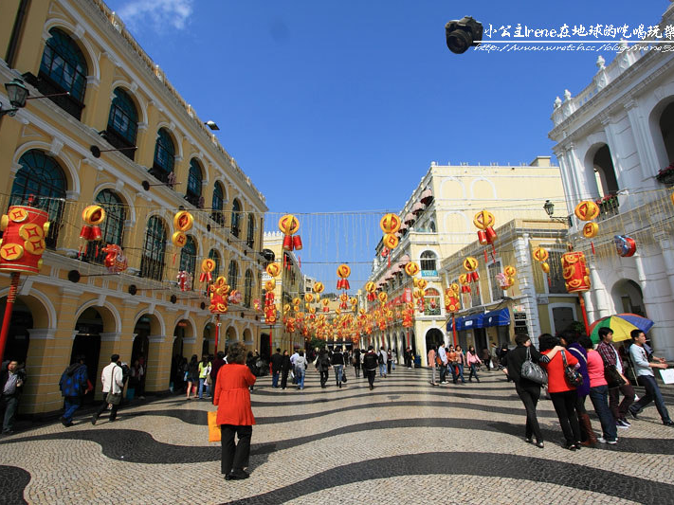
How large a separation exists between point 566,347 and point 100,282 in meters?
12.9

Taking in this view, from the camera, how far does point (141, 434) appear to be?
295 inches

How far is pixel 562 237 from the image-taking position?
1972cm

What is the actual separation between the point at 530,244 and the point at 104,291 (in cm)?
2058

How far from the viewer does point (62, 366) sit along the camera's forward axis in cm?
1038

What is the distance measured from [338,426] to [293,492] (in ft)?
11.6

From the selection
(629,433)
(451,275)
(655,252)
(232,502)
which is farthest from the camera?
(451,275)

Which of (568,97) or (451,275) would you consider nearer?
(568,97)

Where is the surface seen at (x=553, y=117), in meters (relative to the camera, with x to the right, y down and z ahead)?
(11.29, -7.05, 18.05)

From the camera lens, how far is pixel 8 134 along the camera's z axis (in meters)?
9.12

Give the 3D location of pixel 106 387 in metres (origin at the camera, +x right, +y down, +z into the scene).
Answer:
(-5.48, 3.24, 8.72)

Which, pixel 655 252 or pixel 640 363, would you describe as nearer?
pixel 640 363

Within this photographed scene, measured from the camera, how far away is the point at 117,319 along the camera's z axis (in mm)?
12513

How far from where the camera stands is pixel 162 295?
15.0 metres

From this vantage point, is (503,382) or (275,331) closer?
(503,382)

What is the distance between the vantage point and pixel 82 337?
47.7ft

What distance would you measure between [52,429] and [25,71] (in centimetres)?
898

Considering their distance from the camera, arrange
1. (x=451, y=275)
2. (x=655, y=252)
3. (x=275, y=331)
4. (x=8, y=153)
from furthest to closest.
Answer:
(x=275, y=331) > (x=451, y=275) > (x=655, y=252) > (x=8, y=153)

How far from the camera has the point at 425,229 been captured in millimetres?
34826

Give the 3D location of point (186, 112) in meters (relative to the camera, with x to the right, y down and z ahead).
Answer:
(-7.24, -6.78, 17.50)

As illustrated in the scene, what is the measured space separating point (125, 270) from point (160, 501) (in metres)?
10.1

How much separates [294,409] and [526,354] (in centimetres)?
665

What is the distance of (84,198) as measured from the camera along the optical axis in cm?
1137
